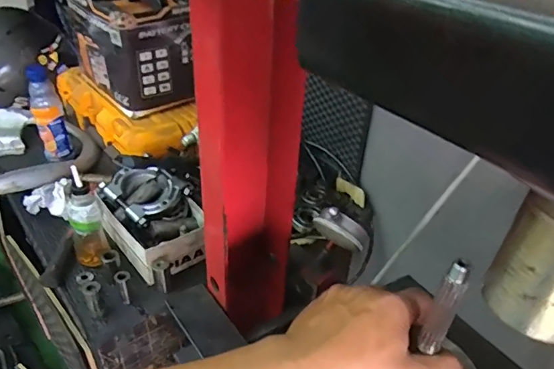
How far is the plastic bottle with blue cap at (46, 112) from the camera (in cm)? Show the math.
Edge pixels: (32, 63), (65, 160)
Actual span: about 22.8 cm
Apparent span = sqrt((65 - 32)^2 + (160 - 63)^2) = 102 px
Focal length: about 460 px
Depth = focal length * actual span / apparent span = 460 * 22.8 / 102 = 102.8 cm
